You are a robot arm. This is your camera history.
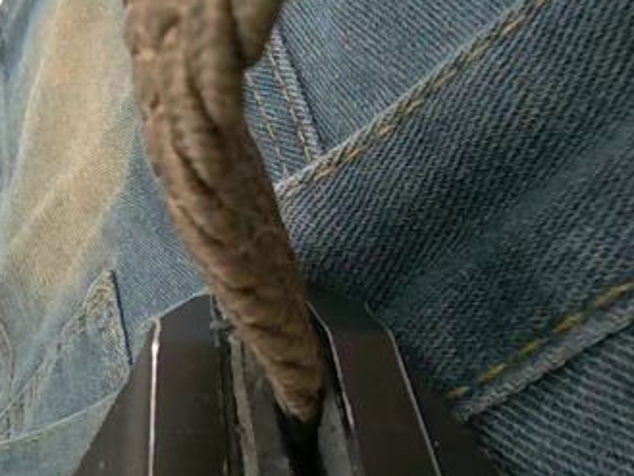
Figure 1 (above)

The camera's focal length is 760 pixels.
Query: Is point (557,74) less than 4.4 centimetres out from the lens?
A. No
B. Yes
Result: A
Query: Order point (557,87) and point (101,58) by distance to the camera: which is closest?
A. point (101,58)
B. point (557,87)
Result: B
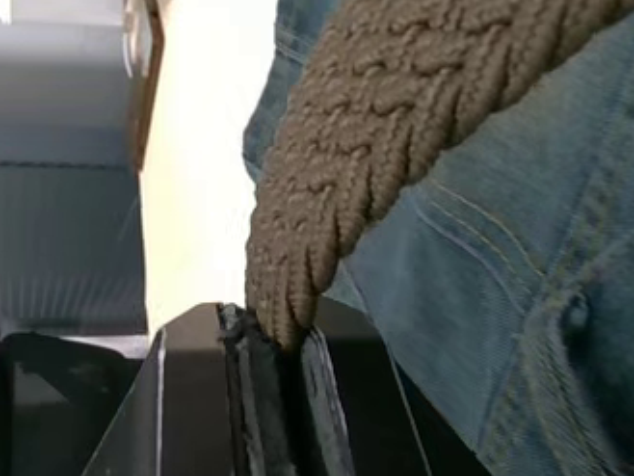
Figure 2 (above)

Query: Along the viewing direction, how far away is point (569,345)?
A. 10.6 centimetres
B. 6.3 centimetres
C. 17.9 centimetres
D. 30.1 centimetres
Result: C
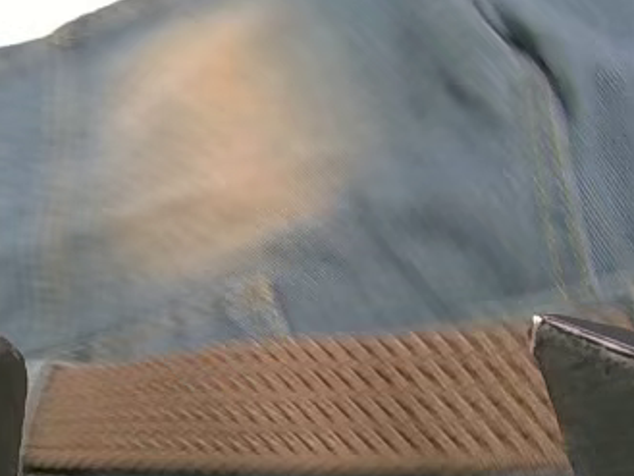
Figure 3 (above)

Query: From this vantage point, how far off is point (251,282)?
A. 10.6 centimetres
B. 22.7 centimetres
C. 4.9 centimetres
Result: B
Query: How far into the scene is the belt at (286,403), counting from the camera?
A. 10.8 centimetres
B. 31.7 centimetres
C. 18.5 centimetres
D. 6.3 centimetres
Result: C
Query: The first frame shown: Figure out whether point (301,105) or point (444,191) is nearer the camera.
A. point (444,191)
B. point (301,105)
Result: A
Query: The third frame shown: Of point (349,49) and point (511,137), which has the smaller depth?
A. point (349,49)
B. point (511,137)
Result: B
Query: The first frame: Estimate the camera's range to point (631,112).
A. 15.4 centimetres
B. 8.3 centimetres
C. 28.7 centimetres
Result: B
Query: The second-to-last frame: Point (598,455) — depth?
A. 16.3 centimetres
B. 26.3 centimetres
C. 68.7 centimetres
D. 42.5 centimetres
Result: A
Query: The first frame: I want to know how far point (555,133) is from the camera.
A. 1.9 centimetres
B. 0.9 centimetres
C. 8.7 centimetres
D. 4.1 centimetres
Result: C
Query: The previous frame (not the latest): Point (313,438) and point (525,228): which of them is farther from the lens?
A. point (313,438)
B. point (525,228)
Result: B
